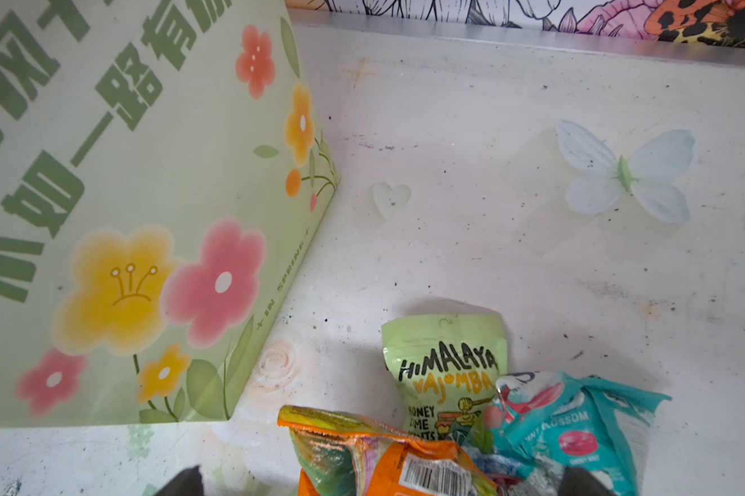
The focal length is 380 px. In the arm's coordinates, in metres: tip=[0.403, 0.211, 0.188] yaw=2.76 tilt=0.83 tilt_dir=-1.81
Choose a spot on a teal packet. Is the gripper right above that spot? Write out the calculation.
Teal packet: pixel (578, 421)
Spot straight below the gripper: (408, 455)
Error right in the image ≈ 0.089 m
Error up in the image ≈ 0.015 m
Image right, in the arm's axes = (cos(yaw), sin(yaw)) = (cos(2.76), sin(2.76)) = (-0.928, 0.372)
Image up, in the arm's axes = (-sin(yaw), cos(yaw)) = (-0.372, -0.928)
Move = error right · image right + error up · image up = 0.089 · (-0.928, 0.372) + 0.015 · (-0.372, -0.928) = (-0.088, 0.019) m
New position = tip + move = (0.403, 0.211) + (-0.088, 0.019) = (0.315, 0.230) m
Length of the move = √((-0.088)² + 0.019²) = 0.090 m
Lined up (within 0.02 m)? 0.090 ≥ 0.02, so no
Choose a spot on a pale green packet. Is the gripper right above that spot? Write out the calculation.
Pale green packet: pixel (446, 353)
Spot straight below the gripper: (408, 455)
Error right in the image ≈ 0.023 m
Error up in the image ≈ 0.055 m
Image right, in the arm's axes = (cos(yaw), sin(yaw)) = (cos(2.76), sin(2.76)) = (-0.928, 0.372)
Image up, in the arm's axes = (-sin(yaw), cos(yaw)) = (-0.372, -0.928)
Move = error right · image right + error up · image up = 0.023 · (-0.928, 0.372) + 0.055 · (-0.372, -0.928) = (-0.042, -0.042) m
New position = tip + move = (0.403, 0.211) + (-0.042, -0.042) = (0.361, 0.169) m
Length of the move = √((-0.042)² + (-0.042)²) = 0.059 m
Lined up (within 0.02 m)? 0.059 ≥ 0.02, so no
